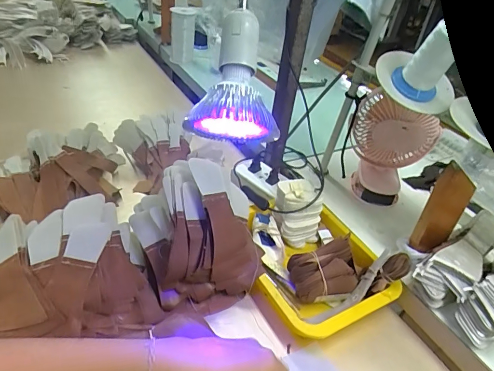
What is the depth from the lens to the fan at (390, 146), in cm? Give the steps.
Opposite edges: (405, 107), (358, 197)
True size across the line of sight ≈ 18.7 cm
Size in pixels = √((405 − 358)² + (197 − 107)²) = 102 px
Focal length ≈ 380 px
Depth = focal length × true size ÷ size in pixels = 380 × 18.7 ÷ 102 = 69.7 cm
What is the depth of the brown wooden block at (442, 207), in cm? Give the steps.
Opposite edges: (461, 168), (419, 252)
True size across the line of sight ≈ 13.5 cm
Size in pixels = √((461 − 419)² + (252 − 168)²) = 94 px
Depth = focal length × true size ÷ size in pixels = 380 × 13.5 ÷ 94 = 54.6 cm
